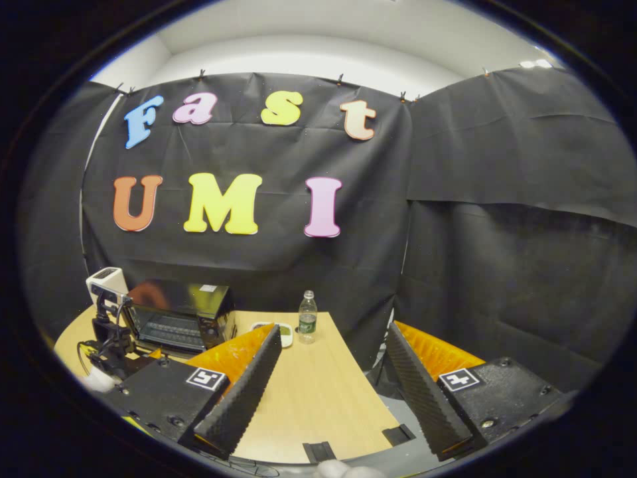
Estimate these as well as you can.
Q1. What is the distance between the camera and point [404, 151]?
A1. 976 mm.

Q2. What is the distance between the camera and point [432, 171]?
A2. 810 mm.

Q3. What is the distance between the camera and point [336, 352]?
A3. 604 mm.

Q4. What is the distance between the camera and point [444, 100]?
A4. 660 mm.

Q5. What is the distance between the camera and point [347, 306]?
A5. 1032 mm.

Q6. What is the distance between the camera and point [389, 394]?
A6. 985 mm.

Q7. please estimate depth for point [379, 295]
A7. 1058 mm.

